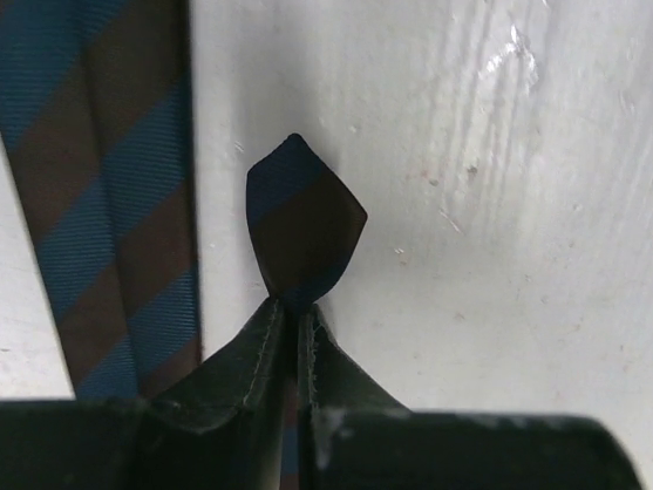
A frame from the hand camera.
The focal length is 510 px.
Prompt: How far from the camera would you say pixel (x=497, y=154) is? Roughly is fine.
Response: Looking through the camera, pixel (x=497, y=154) is about 6 inches away.

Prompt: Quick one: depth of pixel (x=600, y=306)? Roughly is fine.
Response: Pixel (x=600, y=306) appears at a camera distance of 6 inches.

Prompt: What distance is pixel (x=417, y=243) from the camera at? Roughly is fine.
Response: Relative to the camera, pixel (x=417, y=243) sits at a depth of 6 inches.

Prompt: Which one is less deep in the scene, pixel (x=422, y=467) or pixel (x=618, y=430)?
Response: For pixel (x=422, y=467) versus pixel (x=618, y=430), closer to the camera is pixel (x=422, y=467).

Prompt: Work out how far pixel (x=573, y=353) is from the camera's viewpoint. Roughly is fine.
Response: The estimated depth of pixel (x=573, y=353) from the camera is 7 inches.

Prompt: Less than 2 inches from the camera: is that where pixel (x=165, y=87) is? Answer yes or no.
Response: no

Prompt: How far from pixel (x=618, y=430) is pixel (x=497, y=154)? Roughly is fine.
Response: The straight-line distance between pixel (x=497, y=154) and pixel (x=618, y=430) is 5 inches.

